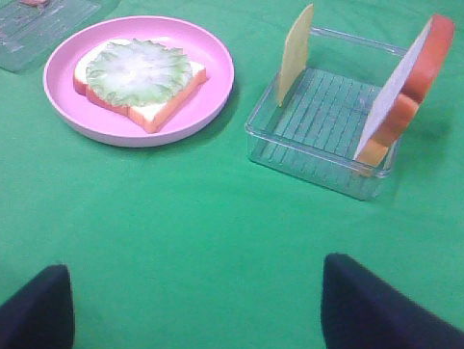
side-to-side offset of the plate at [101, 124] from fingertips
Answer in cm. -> left: 8.5 cm
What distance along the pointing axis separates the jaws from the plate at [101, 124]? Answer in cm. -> 38.2 cm
